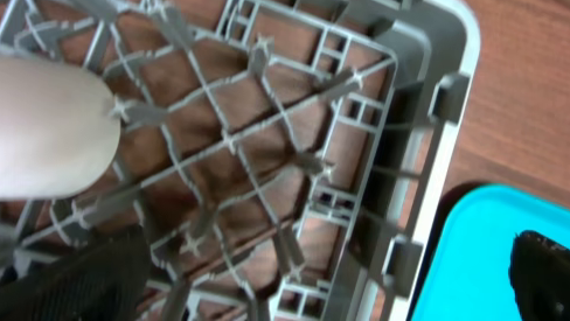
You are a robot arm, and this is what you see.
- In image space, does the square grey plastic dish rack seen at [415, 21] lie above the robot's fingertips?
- yes
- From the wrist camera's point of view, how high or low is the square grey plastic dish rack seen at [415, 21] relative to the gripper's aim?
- 1.9 cm up
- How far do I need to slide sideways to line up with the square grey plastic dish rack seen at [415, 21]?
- 5.3 cm right
